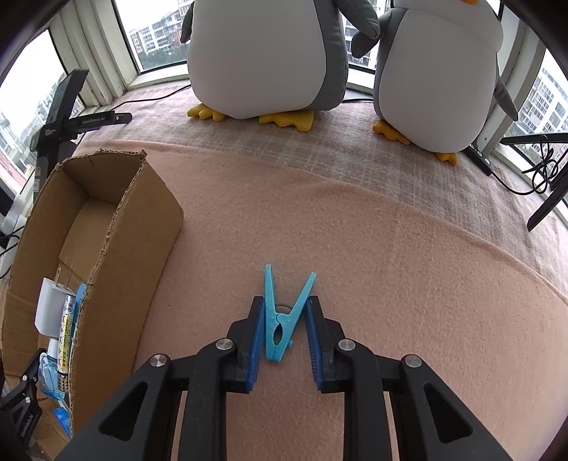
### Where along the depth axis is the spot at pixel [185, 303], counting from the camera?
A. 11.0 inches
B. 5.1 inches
B

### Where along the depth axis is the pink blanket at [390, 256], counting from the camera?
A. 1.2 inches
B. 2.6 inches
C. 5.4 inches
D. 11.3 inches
C

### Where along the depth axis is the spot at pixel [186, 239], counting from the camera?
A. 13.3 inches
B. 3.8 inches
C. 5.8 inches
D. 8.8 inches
C

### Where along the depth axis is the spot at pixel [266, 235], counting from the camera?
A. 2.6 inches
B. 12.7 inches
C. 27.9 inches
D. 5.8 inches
D

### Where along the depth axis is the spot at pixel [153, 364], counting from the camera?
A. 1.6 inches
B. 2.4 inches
B

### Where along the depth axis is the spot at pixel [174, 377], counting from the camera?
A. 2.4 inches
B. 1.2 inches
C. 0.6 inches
A

